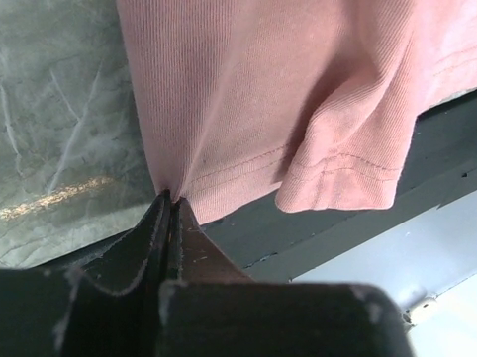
1. you're the gripper. is the pink cloth at pixel (291,43) less than 200 millimeters from your fingertips?
Yes
